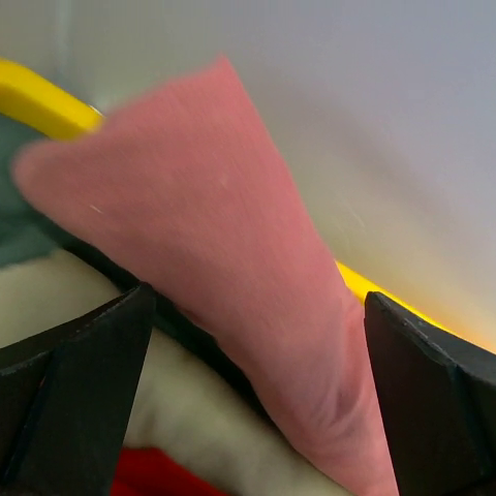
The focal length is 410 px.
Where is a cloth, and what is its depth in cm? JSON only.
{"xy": [180, 188], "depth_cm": 13.6}
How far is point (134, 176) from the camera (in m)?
0.134
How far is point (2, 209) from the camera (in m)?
0.140
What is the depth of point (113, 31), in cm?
19.2
